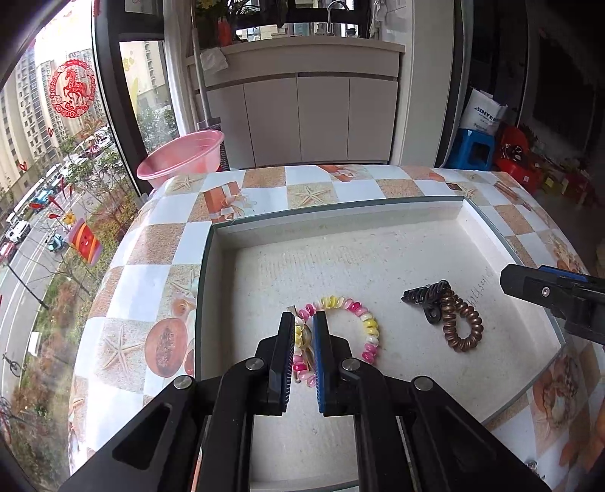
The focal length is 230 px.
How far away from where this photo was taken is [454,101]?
2.981 feet

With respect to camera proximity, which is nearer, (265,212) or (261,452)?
(261,452)

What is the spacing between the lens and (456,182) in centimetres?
31.8

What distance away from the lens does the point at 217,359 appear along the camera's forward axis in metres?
0.145

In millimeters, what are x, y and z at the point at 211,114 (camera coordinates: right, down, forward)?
(-527, -814, 1058)

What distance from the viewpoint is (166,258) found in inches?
8.55

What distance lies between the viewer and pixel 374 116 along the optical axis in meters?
1.148

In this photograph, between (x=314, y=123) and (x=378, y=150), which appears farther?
(x=378, y=150)

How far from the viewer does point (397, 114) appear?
1117 mm

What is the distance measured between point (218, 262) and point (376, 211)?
159mm

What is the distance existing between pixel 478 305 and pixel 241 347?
0.208m

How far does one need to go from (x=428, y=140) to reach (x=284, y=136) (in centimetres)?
87.3

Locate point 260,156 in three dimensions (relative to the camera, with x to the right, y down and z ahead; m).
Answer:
(-0.274, -0.634, 1.327)

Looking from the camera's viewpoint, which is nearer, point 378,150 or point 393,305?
point 393,305

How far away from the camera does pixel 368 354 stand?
0.144 meters

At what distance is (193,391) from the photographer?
6.0 centimetres

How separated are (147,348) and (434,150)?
62.08 inches

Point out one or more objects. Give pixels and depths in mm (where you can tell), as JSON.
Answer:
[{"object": "pink-and-yellow spiral hair tie", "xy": [359, 325]}, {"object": "black clip", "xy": [425, 295], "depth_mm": 158}, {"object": "shallow white tray", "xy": [378, 212], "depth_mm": 224}, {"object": "brown spiral hair tie", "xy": [463, 321]}, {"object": "pink basin", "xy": [181, 155], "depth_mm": 900}]
